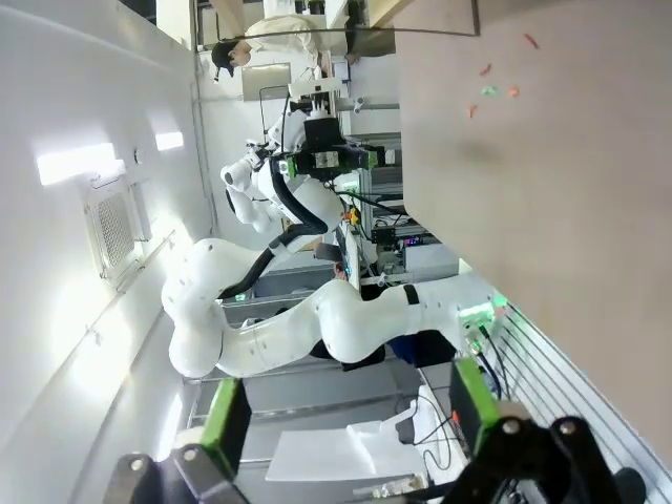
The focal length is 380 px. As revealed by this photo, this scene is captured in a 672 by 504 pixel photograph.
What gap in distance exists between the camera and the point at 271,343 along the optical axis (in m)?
0.79

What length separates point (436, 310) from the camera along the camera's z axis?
0.74 m

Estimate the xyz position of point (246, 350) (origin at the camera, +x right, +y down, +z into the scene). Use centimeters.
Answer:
(-17.6, 18.5, 78.7)

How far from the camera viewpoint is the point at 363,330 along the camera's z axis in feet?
2.37

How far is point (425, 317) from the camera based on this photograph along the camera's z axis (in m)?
0.75

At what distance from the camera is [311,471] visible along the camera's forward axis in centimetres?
82.5

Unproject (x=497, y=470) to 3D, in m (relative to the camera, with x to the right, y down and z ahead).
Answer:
(0.047, 0.058, 0.090)

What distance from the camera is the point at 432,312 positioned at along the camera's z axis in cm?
74.3

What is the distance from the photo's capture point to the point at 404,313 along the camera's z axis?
2.431ft

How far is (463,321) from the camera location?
73.1 cm

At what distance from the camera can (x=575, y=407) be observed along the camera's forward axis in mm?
462
